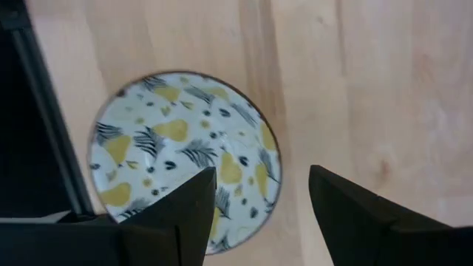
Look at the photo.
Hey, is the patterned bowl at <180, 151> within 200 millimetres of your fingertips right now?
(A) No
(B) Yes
(B)
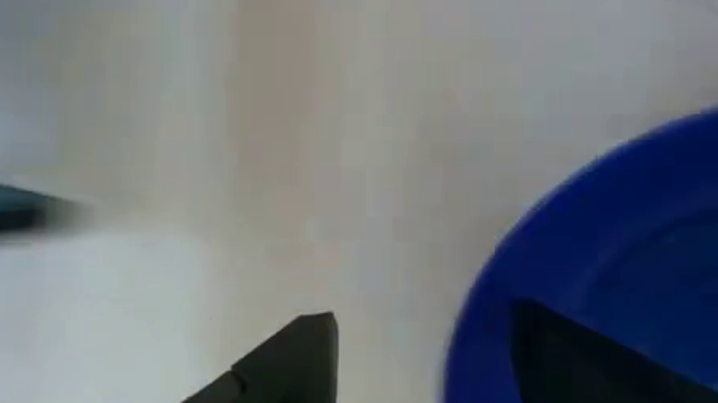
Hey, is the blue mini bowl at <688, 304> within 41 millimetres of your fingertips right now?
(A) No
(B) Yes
(A)
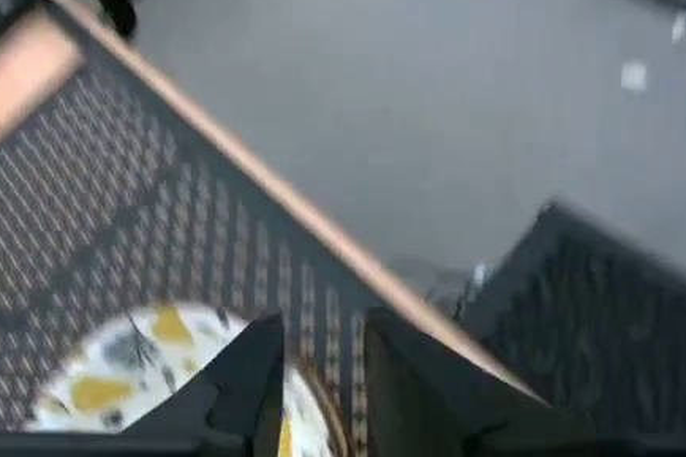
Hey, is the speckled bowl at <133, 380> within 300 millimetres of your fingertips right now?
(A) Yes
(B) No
(A)
